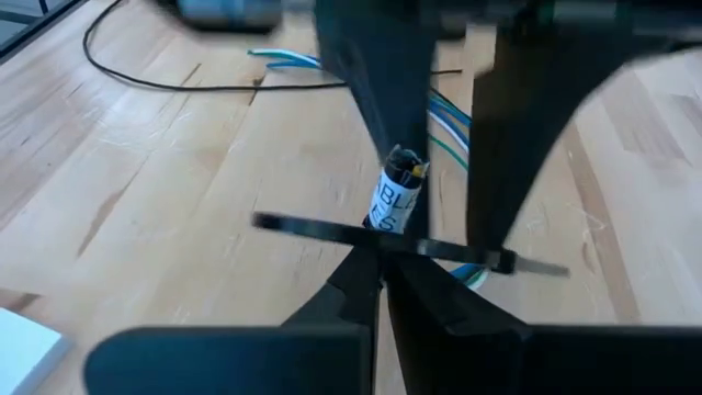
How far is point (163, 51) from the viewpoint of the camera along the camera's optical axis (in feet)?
0.92

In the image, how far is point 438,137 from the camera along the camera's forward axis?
0.24 m

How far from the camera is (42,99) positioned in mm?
236

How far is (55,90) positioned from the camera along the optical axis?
24.3 cm

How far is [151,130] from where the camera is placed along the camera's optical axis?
226mm

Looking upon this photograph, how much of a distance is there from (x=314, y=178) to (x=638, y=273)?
185mm

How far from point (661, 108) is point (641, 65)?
0.207ft

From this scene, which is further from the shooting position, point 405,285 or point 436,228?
point 436,228

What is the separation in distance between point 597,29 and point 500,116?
3.2 cm

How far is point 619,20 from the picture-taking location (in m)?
0.09

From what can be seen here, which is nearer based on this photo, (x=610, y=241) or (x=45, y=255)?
(x=45, y=255)

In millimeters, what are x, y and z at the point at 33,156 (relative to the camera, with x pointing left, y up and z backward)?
(185, 23, -206)

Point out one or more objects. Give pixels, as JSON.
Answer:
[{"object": "black ziptie", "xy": [329, 233]}]

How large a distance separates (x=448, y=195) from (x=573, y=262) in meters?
0.07

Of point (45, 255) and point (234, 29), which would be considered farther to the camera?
point (45, 255)

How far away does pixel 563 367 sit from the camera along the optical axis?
0.04m

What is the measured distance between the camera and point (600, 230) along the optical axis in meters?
0.20

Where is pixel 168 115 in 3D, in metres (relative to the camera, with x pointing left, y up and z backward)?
(0.121, 0.054, -0.236)
